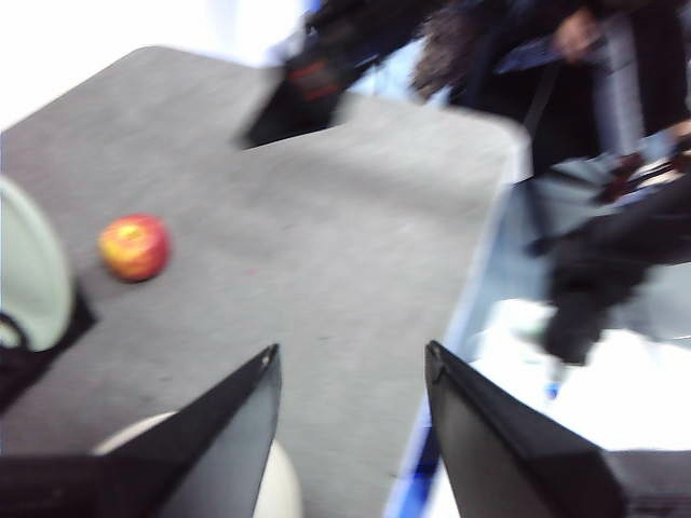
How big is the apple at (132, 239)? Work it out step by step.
Real size ≈ 7.6 cm
Edges: (124, 216), (146, 279)
Apparent size = √((146 - 124)² + (279 - 216)²) = 67 px
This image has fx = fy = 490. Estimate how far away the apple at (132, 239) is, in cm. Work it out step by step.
Distance = focal length × real size / apparent size = 490 × 7.6 / 67 = 55.6 cm
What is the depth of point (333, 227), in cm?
65.7
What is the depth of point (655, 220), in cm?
42.3
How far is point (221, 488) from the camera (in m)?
0.088
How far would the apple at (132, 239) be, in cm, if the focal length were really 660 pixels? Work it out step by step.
Distance = focal length × real size / apparent size = 660 × 7.6 / 67 = 74.9 cm
